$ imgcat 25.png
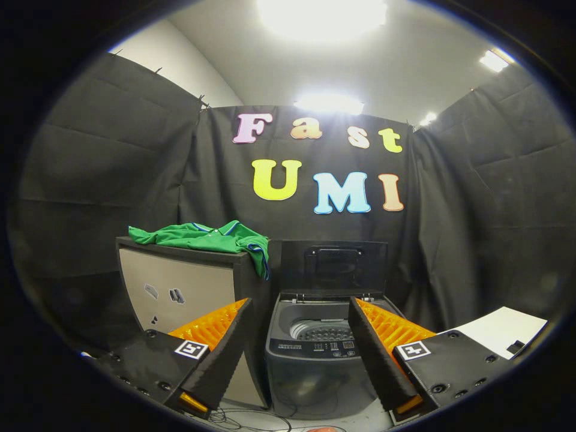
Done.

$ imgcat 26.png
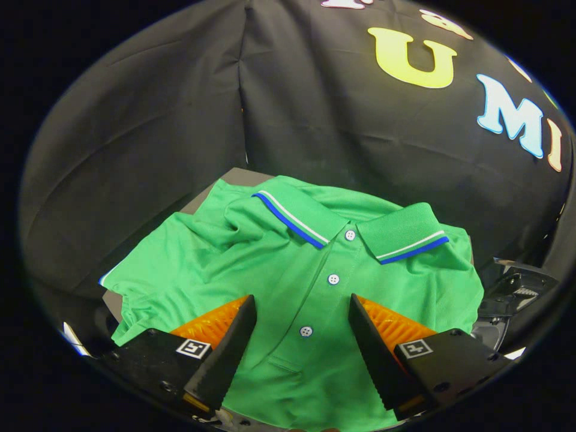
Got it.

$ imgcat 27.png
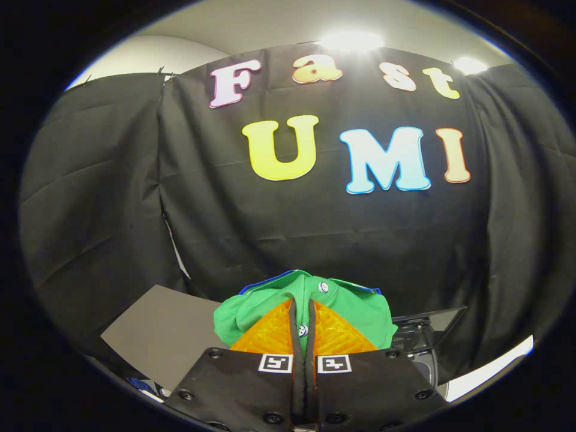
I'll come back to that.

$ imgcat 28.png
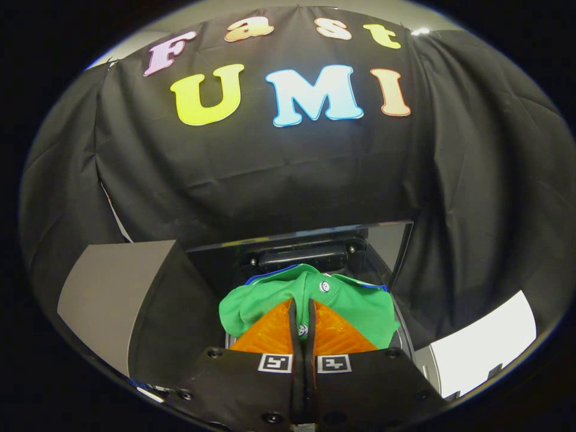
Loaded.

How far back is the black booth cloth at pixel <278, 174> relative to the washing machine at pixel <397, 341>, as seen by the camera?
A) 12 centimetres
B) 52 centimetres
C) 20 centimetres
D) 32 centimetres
B)
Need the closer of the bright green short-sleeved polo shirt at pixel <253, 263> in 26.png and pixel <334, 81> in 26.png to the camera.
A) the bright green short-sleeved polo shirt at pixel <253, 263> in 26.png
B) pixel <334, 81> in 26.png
A)
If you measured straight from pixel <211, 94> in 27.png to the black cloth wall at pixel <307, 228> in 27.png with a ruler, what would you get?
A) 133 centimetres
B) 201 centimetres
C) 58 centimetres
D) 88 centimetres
D)
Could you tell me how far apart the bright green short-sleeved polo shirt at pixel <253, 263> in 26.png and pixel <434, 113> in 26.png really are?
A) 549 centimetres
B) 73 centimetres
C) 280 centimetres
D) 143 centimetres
B)
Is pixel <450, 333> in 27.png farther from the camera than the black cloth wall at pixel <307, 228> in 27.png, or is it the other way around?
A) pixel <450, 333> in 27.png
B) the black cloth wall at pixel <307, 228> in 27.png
B)
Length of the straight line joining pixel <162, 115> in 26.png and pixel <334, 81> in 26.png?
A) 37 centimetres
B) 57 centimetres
B)
